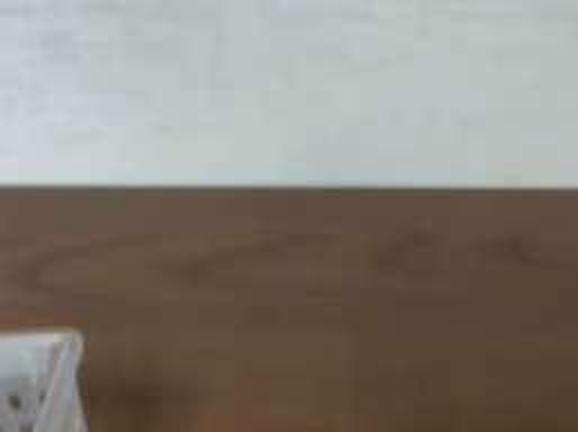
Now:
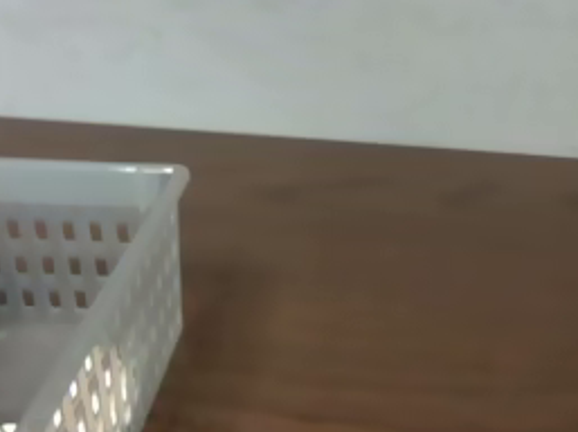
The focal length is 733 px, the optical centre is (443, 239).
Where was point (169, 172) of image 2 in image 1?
[60, 341]
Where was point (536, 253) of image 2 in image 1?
[473, 326]
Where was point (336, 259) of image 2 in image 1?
[261, 358]
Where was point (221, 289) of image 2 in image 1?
[138, 414]
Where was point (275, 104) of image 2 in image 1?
[182, 154]
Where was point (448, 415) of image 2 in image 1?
out of view
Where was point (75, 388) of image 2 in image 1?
out of view
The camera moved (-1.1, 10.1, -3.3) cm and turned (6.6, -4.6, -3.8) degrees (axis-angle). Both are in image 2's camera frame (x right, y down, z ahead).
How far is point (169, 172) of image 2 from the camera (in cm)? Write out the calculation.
Match in image 1: (60, 341)
Lens distortion: small
Corrected for the turn = (60, 341) rotated by (-6.6, 4.6, 3.8) degrees = (117, 400)
Parallax in y = 400 - 172 = 228 px
Pixels from centre = 400 - 239 = 161 px
Depth = (focal length * move down - pixels from centre * move ahead) / parallax = (733 * 10.1 - 161 * (-3.3)) / 228 = (7403.3 - (-531.3)) / 228 = 7934.6 / 228 = 34.8 cm
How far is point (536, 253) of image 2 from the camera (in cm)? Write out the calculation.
Match in image 1: (473, 326)
Lens distortion: small
Corrected for the turn = (473, 326) rotated by (-6.6, 4.6, 3.8) degrees = (525, 418)
Parallax in y = 418 - 253 = 165 px
Pixels from centre = 418 - 239 = 179 px
Depth = (focal length * move down - pixels from centre * move ahead) / parallax = (733 * 10.1 - 179 * (-3.3)) / 165 = (7403.3 - (-590.7)) / 165 = 7994 / 165 = 48.4 cm
